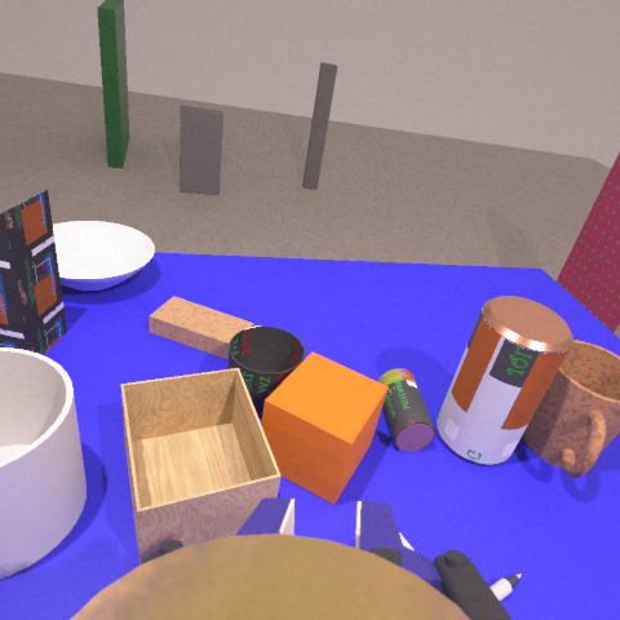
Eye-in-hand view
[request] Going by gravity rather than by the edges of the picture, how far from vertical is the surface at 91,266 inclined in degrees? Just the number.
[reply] 90
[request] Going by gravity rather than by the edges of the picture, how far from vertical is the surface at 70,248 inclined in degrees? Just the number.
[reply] 48
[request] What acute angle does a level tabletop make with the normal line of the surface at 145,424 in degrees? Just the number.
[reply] 0
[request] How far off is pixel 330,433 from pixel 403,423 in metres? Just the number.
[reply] 0.09
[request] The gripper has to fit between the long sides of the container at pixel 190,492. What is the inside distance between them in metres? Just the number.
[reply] 0.07
